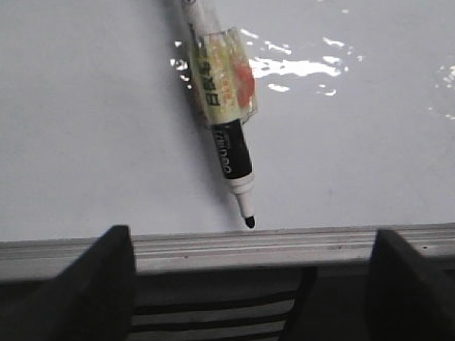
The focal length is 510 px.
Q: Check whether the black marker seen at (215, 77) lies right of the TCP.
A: No.
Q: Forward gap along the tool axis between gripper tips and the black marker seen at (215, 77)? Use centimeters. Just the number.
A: 11.8
